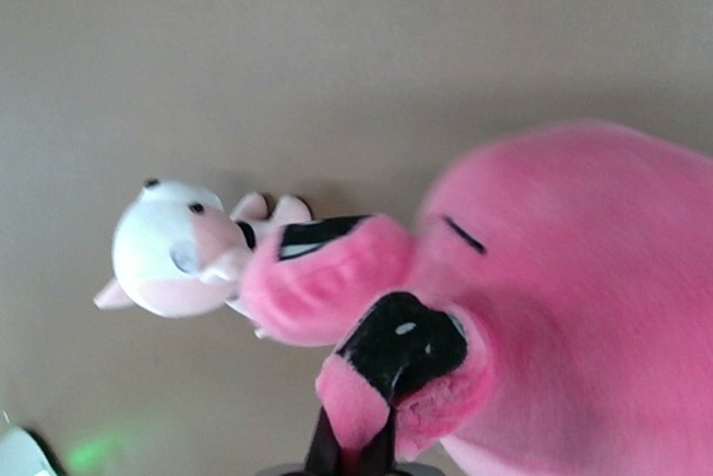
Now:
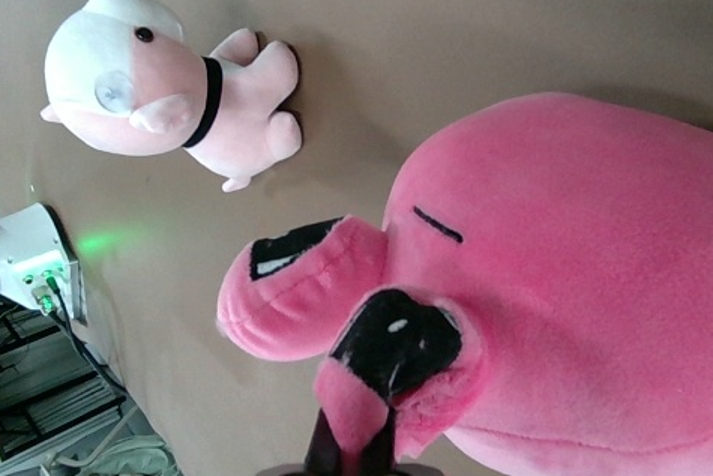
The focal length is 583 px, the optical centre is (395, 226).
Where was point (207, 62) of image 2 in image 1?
[238, 223]
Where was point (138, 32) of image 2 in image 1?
[192, 207]
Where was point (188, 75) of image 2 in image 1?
[234, 234]
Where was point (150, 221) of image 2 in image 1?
[163, 402]
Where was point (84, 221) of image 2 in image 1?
[76, 431]
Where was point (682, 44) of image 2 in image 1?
[618, 116]
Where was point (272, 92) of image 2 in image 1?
hidden
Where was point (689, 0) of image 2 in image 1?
[613, 88]
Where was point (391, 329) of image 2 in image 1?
moved
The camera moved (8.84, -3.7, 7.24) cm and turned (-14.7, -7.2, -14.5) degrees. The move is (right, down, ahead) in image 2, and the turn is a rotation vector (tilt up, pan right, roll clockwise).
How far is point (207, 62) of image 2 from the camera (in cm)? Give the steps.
In image 1: (238, 223)
Lens distortion: small
Corrected for the turn = (238, 223) rotated by (14.7, 7.2, 14.5) degrees = (334, 42)
Disparity in x = 334 - 207 = 127 px
Pixels from centre = 334 - 395 = -61 px
Depth = (focal length * move right - pixels from centre * move ahead) / disparity = (583 * 8.84 - (-61) * 7.24) / 127 = (5153.72 - (-441.64)) / 127 = 5595.36 / 127 = 44.1 cm
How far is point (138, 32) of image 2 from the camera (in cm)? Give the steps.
In image 1: (192, 207)
Lens distortion: small
Corrected for the turn = (192, 207) rotated by (14.7, 7.2, 14.5) degrees = (293, 14)
Disparity in x = 293 - 138 = 155 px
Pixels from centre = 293 - 395 = -102 px
Depth = (focal length * move right - pixels from centre * move ahead) / disparity = (583 * 8.84 - (-102) * 7.24) / 155 = (5153.72 - (-738.48)) / 155 = 5892.2 / 155 = 38.0 cm
